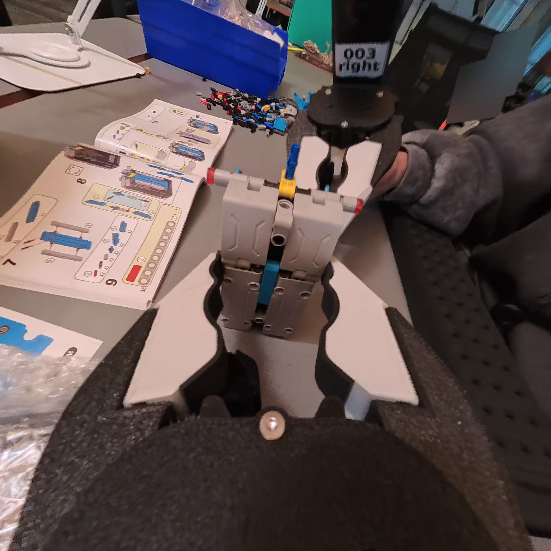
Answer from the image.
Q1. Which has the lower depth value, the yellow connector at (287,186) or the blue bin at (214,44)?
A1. Going with the yellow connector.

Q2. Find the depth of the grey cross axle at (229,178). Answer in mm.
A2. Somewhere near 111 mm.

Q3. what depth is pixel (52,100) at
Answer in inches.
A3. 11.7 in, roughly.

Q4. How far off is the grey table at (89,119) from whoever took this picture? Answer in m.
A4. I'd say 0.297 m.

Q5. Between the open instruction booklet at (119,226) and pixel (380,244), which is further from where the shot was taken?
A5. Pixel (380,244), I'd say.

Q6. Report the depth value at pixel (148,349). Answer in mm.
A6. That's 73 mm.

